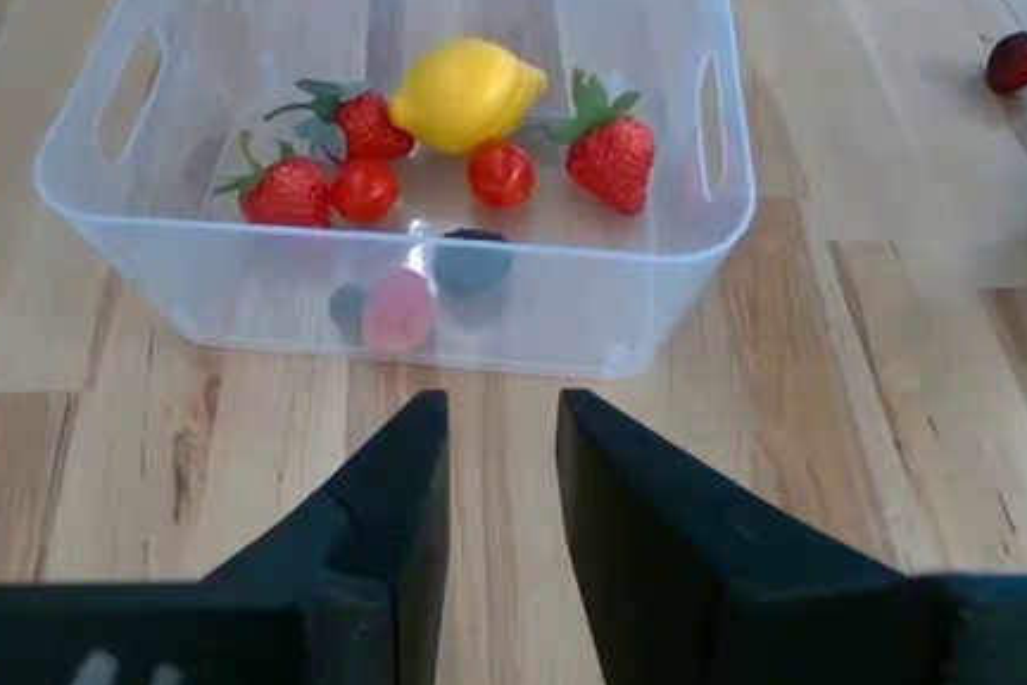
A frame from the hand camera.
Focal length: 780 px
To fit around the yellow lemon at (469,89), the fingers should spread 44 millimeters.
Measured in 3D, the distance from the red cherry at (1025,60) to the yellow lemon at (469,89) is 235 millimeters.
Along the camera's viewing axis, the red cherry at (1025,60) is 315 millimeters out.
